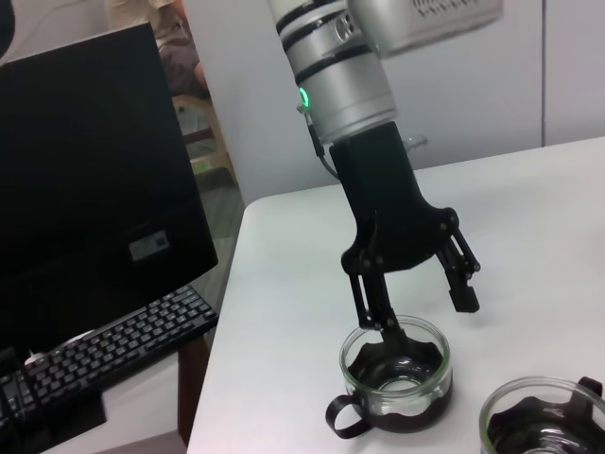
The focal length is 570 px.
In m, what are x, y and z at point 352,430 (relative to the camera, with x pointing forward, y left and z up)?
(0.397, -0.030, -0.139)

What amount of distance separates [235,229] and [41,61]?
169.4 cm

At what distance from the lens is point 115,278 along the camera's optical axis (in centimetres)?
74.8

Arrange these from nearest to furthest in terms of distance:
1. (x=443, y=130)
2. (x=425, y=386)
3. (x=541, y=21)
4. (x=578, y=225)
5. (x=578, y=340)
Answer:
(x=425, y=386), (x=578, y=340), (x=578, y=225), (x=541, y=21), (x=443, y=130)

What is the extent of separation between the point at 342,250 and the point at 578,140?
33.3cm

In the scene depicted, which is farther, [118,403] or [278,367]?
[118,403]

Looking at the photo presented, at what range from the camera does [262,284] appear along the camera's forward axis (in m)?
0.580

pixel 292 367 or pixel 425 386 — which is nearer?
pixel 425 386

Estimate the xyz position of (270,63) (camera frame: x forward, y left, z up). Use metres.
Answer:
(0.688, 0.045, 0.199)

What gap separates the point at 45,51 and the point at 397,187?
40.3 cm

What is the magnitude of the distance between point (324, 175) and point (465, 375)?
1.294 ft

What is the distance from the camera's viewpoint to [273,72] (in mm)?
694

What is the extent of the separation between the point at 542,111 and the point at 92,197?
1.765 ft

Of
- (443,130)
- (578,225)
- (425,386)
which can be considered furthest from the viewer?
(443,130)

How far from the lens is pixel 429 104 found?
0.695 m

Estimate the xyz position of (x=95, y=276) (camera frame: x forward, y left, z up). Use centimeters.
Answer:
(73.1, 26.9, -5.9)

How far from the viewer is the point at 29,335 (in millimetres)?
729

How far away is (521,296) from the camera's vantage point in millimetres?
482

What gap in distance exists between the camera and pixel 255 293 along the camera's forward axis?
569 mm

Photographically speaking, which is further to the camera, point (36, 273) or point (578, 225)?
point (36, 273)

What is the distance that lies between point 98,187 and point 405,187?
0.427m

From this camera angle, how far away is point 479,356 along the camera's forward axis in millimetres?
437

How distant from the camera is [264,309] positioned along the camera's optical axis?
0.544 meters
